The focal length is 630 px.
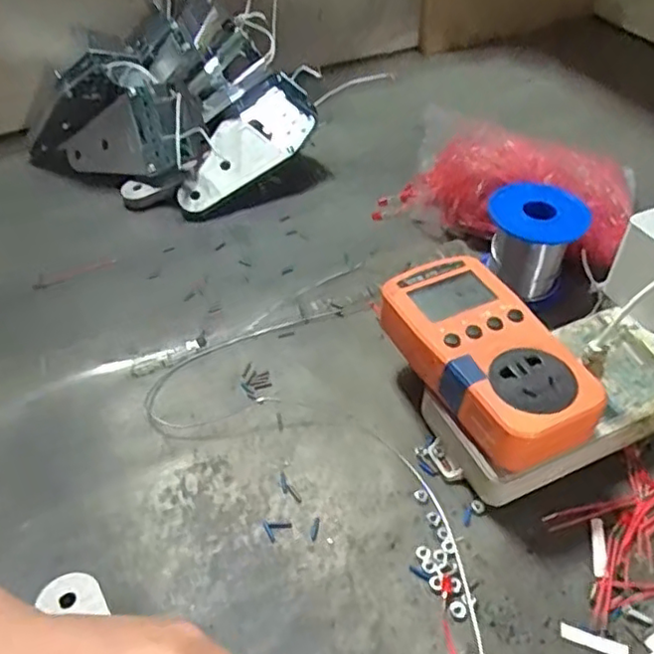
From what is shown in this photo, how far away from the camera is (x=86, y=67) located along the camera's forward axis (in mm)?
497

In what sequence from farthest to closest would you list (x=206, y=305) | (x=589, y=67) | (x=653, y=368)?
(x=589, y=67)
(x=206, y=305)
(x=653, y=368)

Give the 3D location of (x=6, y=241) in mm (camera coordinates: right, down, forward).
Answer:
(-290, -78, 573)

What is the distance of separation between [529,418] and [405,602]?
0.347ft

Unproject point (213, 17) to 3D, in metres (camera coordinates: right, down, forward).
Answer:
(-0.092, -0.250, 0.512)

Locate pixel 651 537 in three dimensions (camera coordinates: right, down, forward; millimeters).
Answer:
(165, 107, 322)

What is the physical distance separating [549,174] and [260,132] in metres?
0.242

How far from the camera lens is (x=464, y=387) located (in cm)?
32.1

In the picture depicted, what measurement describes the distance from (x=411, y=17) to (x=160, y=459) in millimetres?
612

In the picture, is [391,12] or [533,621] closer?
[533,621]

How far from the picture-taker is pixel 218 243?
504 millimetres

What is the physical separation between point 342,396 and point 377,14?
0.529 m

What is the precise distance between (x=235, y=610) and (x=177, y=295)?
24.0 cm

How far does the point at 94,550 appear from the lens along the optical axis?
1.057 feet

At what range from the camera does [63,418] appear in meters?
0.378

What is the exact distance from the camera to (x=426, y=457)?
357 mm

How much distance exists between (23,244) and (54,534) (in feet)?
1.083

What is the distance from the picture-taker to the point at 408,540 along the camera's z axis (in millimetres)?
325

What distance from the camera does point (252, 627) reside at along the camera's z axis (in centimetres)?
29.3

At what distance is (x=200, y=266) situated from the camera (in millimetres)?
486

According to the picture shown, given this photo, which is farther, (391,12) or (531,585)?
(391,12)

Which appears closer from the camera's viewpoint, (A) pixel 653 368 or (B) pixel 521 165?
(A) pixel 653 368

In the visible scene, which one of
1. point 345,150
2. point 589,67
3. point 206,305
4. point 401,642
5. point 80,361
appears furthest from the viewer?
point 589,67
